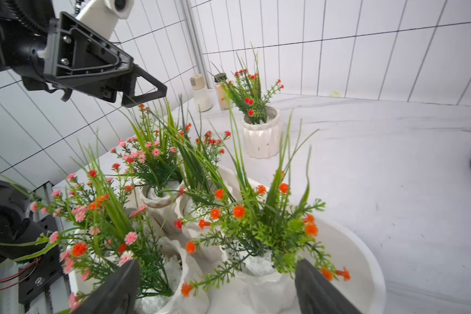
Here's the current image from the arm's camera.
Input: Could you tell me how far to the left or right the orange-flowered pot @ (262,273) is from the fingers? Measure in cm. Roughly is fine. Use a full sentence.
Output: Laterally, the orange-flowered pot @ (262,273) lies away from the gripper tips by 4 cm to the right.
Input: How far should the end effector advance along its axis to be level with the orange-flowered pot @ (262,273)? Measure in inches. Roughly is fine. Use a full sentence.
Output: Ignoring sideways offset, the orange-flowered pot @ (262,273) is ahead of the fingertips along the gripper's pointing direction by 2 in.
